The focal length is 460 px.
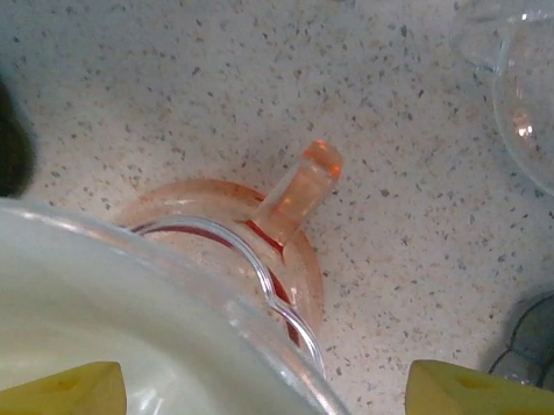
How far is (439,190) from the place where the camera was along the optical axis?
0.702ft

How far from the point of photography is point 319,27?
0.692 feet

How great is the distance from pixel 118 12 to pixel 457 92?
161mm

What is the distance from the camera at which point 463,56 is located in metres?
0.212

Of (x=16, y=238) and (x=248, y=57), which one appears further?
(x=248, y=57)

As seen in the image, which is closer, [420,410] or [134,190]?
[420,410]

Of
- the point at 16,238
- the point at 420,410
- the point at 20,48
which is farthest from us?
the point at 20,48

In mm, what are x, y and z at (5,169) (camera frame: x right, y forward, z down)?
(-125, 204, -18)

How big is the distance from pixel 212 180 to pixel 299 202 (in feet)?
0.257

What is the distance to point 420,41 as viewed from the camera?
0.695 feet

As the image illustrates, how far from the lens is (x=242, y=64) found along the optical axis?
0.211m

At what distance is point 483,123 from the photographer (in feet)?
0.701

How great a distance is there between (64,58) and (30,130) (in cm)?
3.7

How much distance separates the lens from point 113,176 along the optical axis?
21.1 centimetres

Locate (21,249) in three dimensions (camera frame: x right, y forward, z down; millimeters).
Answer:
(-62, 108, 10)

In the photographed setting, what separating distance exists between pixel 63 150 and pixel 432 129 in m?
0.172

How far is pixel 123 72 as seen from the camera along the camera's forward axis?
0.210 meters

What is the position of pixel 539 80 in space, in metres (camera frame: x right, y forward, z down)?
(0.119, 0.212, -0.058)

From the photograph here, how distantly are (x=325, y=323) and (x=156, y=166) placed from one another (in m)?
0.108

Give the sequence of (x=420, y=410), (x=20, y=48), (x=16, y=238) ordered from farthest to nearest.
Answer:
(x=20, y=48) > (x=16, y=238) > (x=420, y=410)

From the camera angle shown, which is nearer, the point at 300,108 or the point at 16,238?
the point at 16,238

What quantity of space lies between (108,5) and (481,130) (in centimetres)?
18.2

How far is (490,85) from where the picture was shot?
0.213 meters
